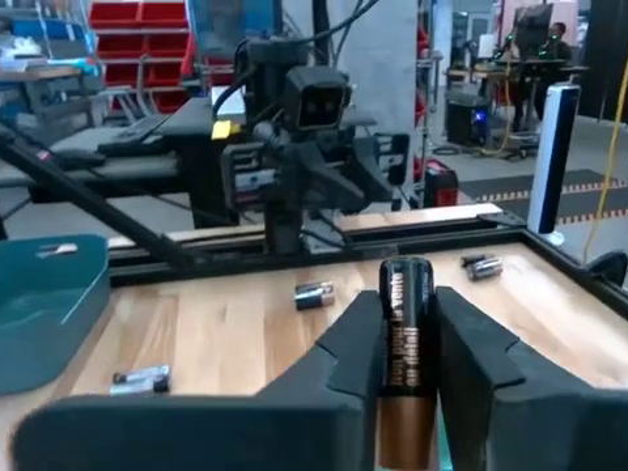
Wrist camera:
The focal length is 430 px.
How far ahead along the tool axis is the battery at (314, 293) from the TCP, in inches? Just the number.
14.3
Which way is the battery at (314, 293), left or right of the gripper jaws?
left
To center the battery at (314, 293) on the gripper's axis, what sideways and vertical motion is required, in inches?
left 2.4 and down 7.4
